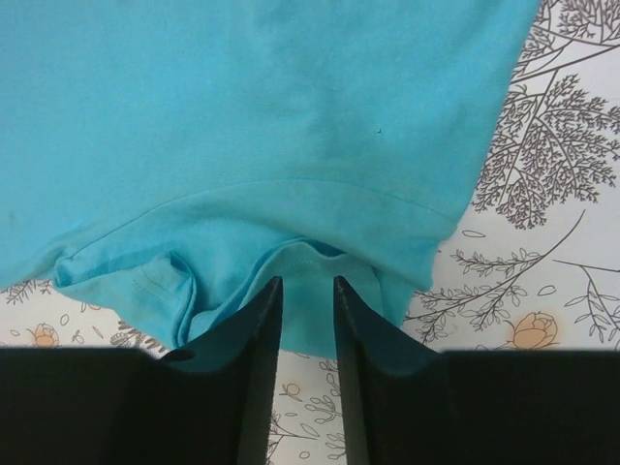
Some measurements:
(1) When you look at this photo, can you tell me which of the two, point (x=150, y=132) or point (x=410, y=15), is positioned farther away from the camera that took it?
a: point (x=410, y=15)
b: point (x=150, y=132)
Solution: b: point (x=150, y=132)
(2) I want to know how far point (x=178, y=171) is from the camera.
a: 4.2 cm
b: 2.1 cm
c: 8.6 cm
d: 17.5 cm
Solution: d: 17.5 cm
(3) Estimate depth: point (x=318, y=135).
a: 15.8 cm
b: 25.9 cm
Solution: a: 15.8 cm
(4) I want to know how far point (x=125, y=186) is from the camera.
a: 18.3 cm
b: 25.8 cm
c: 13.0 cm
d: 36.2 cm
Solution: a: 18.3 cm
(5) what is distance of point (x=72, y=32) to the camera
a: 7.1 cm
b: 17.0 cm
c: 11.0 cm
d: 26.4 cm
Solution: b: 17.0 cm
